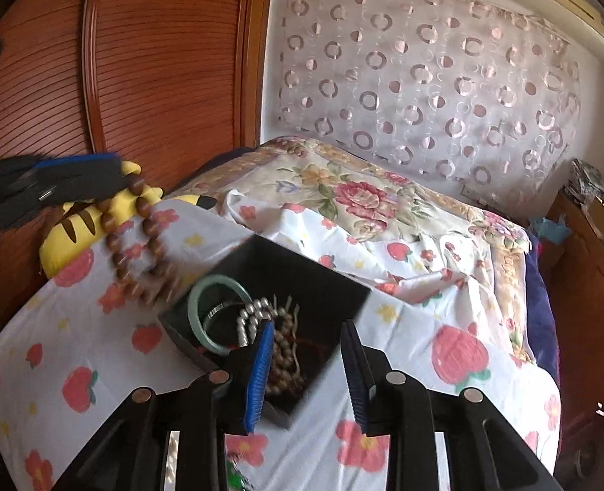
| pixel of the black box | (308, 270) |
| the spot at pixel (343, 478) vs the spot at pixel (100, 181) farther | the spot at pixel (343, 478) |
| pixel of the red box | not in frame |
